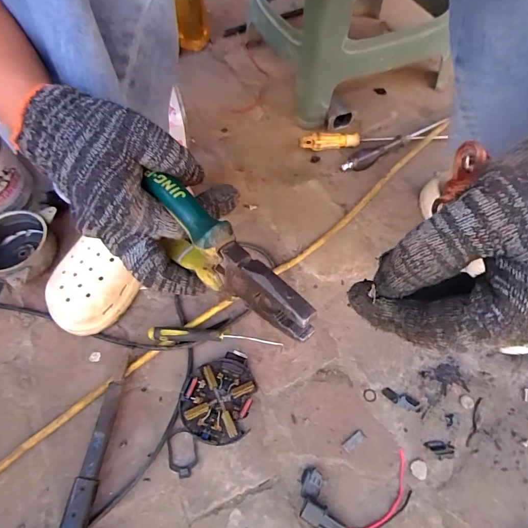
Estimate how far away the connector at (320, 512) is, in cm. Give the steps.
Opposite edges: (299, 514), (410, 491)
Actual size ≈ 11.3 cm
Size in pixels = √((410 − 299)² + (514 − 491)²) = 113 px
Focal length ≈ 370 px
Distance = focal length × actual size / size in pixels = 370 × 11.3 / 113 = 37.0 cm
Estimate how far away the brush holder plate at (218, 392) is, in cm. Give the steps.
Opposite edges: (227, 351), (227, 444)
Actual size ≈ 10.7 cm
Size in pixels = 444 − 351 = 93 px
Distance = focal length × actual size / size in pixels = 370 × 10.7 / 93 = 42.6 cm
